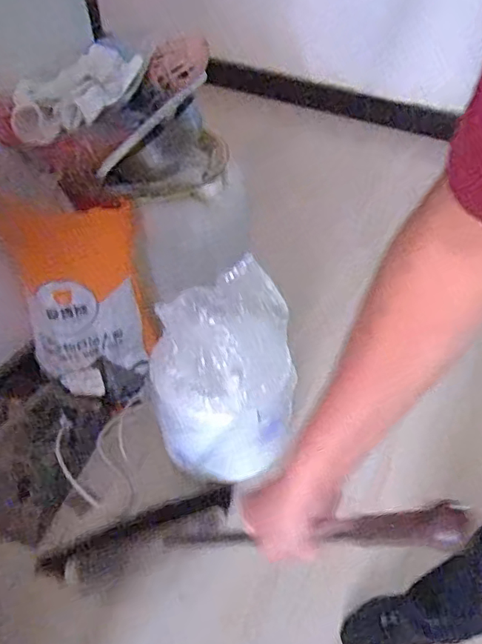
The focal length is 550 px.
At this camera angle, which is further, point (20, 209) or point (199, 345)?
point (20, 209)

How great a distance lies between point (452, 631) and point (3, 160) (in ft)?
3.387

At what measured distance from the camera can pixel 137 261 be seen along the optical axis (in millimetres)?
1128

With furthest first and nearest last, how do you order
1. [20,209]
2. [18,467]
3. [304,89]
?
[304,89]
[18,467]
[20,209]

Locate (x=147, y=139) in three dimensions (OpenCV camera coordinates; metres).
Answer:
(-0.163, -0.320, 1.029)

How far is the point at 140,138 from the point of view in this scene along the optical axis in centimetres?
101.5

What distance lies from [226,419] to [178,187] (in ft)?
1.514

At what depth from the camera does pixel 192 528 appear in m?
1.019

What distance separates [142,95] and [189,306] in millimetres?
400

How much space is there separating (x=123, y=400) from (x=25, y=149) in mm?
520

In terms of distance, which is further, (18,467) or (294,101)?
(294,101)

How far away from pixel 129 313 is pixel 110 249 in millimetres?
134

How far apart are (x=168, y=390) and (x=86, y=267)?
28.0 cm

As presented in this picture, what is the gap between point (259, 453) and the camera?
1.033m

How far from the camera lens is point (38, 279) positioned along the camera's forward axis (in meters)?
1.016

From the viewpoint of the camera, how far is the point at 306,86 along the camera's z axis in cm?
212.9

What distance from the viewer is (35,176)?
38.07 inches

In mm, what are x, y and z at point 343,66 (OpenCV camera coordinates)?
(359, -880, 1978)

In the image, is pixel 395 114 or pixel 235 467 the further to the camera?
pixel 395 114

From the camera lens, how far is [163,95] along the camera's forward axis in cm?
105.7

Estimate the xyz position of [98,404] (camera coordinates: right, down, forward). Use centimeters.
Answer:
(-30.0, 17.7, 118.4)

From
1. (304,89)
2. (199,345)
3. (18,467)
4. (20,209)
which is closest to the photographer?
(199,345)

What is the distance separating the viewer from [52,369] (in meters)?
1.148
